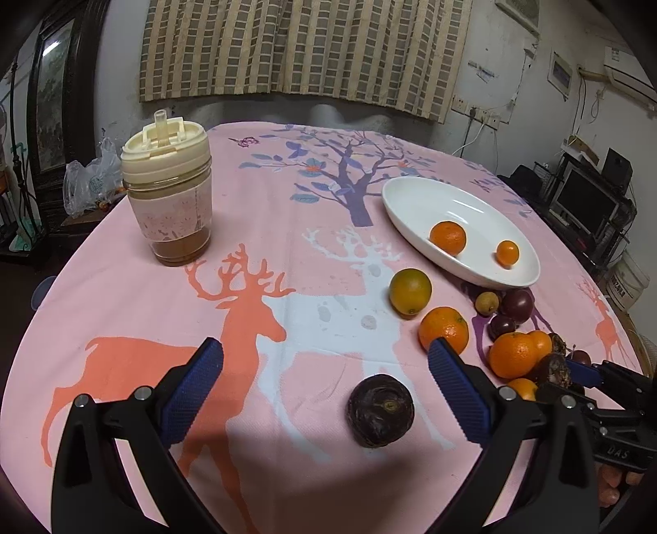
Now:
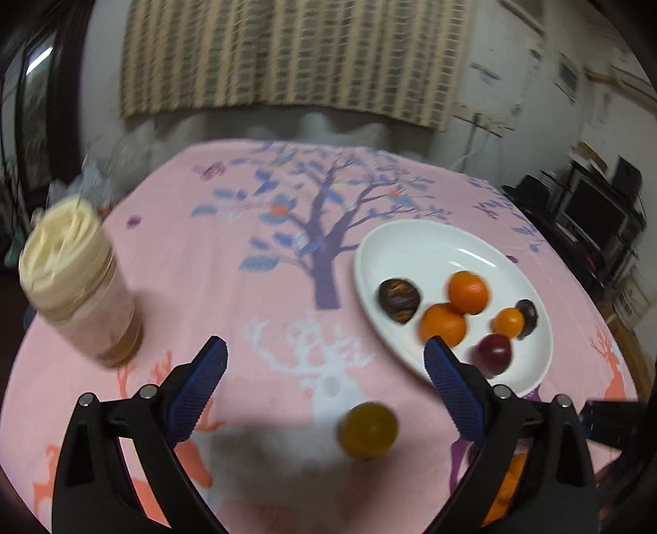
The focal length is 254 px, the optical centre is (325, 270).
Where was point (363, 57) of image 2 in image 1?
[370, 54]
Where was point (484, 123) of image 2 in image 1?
[480, 116]
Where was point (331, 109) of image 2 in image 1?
[341, 100]
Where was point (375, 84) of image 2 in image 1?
[381, 79]
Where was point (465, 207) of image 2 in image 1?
[462, 181]
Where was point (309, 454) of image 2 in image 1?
[366, 312]
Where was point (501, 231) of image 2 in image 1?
[493, 200]
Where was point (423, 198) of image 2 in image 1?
[426, 171]
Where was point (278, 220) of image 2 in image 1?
[313, 174]
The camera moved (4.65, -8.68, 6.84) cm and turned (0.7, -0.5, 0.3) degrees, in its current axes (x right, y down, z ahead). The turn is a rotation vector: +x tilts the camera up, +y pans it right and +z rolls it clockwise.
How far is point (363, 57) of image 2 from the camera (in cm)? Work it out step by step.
Match in image 1: (370, 54)
Lens distortion: too large to triangulate
Depth ~ 69.1 cm
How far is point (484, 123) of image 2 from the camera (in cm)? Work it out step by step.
Match in image 1: (480, 116)
Lens distortion: too large to triangulate
Depth ~ 91.8 cm
